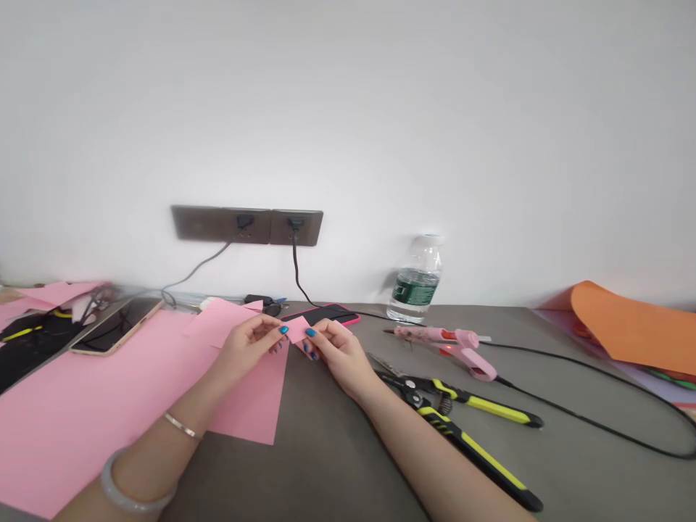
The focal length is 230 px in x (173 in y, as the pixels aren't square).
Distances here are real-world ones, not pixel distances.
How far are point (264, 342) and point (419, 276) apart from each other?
30.8cm

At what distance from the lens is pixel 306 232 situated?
390 mm

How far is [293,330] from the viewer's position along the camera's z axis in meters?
0.31

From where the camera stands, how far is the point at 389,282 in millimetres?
510

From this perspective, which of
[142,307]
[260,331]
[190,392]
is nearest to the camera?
[190,392]

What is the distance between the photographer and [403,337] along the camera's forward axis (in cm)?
42.1

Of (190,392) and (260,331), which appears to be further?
(260,331)

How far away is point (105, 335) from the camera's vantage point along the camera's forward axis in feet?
0.99

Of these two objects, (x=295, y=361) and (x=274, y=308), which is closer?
(x=295, y=361)

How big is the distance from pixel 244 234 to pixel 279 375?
29.6cm

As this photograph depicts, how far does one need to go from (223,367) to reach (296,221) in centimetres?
28.6

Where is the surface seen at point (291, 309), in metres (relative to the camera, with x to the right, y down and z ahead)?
(-0.112, 0.132, 0.459)

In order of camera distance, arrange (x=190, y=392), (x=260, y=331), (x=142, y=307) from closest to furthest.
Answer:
(x=190, y=392)
(x=260, y=331)
(x=142, y=307)

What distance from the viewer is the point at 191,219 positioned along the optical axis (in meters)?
0.31

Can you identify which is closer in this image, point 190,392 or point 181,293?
point 190,392

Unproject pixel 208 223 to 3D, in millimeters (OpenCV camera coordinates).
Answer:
(-226, -86, 329)

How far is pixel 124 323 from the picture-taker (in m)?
0.35

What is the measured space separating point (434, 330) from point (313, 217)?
0.942 ft

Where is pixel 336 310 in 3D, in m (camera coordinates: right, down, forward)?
(-0.025, 0.130, 0.465)

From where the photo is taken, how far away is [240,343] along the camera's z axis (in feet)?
0.86

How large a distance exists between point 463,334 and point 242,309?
0.34 metres

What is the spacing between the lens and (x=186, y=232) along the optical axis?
1.064 ft

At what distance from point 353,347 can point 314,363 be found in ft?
0.27
